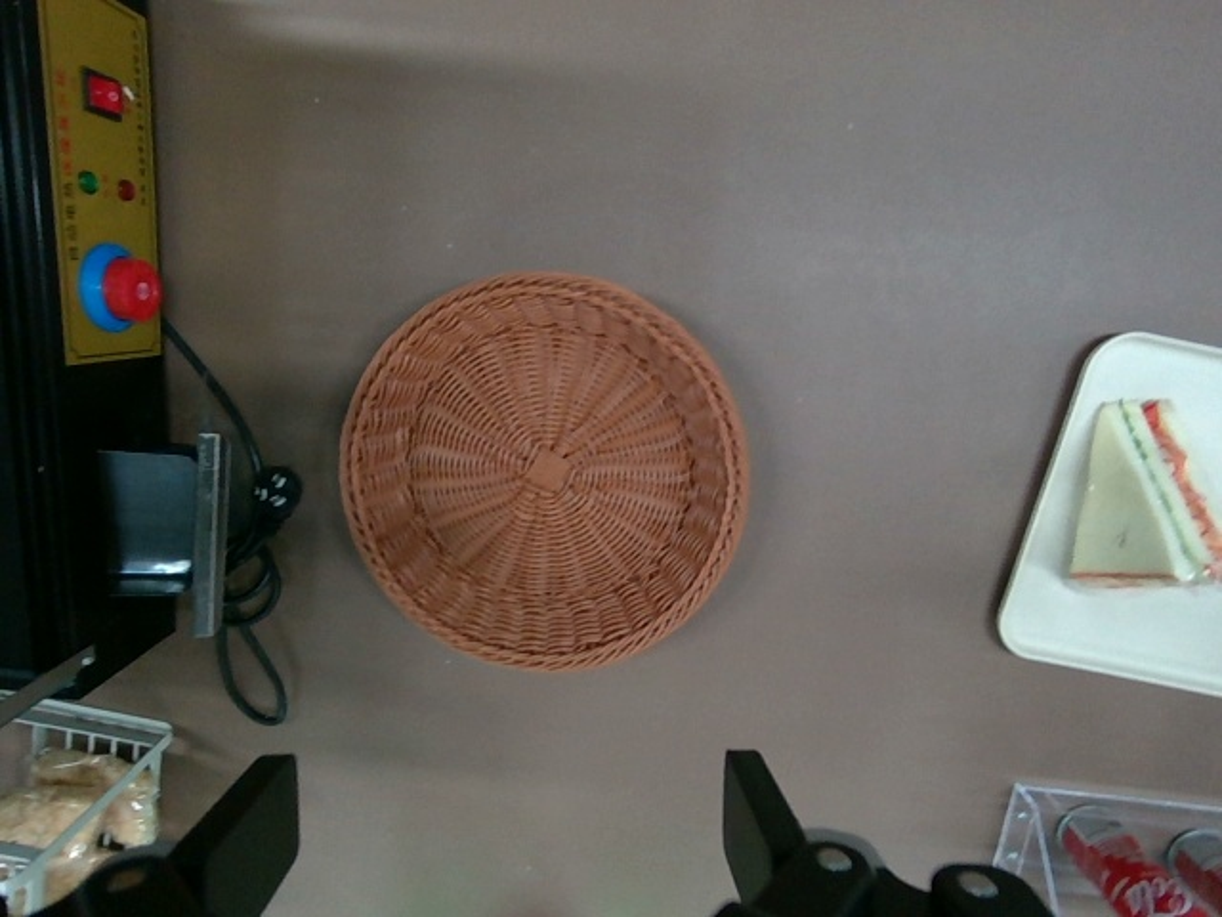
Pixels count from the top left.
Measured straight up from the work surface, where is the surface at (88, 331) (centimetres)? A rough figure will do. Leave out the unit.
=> 9
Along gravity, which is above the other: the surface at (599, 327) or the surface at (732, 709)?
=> surface at (599, 327)
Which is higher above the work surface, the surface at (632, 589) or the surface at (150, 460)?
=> surface at (150, 460)
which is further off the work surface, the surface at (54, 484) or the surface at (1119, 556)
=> surface at (54, 484)
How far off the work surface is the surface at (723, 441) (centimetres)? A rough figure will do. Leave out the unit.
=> 5
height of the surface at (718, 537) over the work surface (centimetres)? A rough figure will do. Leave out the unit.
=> 5
